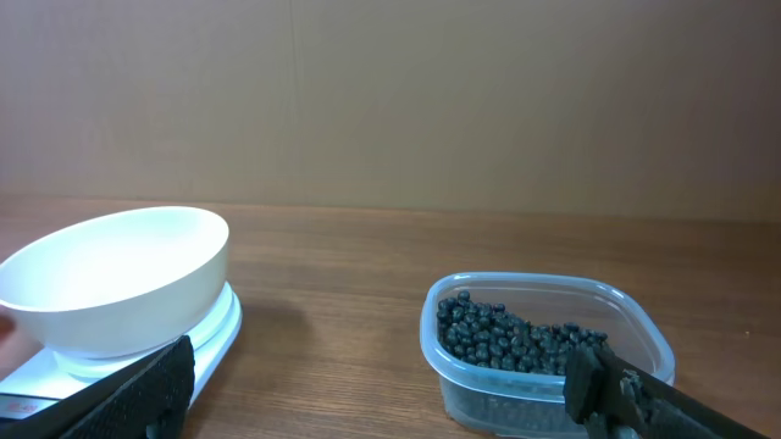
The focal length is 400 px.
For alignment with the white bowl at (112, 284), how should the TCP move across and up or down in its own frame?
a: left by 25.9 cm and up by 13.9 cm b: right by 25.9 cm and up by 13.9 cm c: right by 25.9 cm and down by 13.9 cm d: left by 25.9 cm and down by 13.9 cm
d
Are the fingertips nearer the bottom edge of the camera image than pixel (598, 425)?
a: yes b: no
b
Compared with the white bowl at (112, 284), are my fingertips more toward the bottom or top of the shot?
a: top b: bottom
b
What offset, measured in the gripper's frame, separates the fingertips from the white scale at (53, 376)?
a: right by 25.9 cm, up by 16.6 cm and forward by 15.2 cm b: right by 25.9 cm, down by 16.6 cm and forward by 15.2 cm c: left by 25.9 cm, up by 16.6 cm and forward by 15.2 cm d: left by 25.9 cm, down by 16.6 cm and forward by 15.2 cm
d
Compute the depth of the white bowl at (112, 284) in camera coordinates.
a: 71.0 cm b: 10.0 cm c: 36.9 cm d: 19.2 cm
c
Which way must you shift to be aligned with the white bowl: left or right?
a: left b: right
a
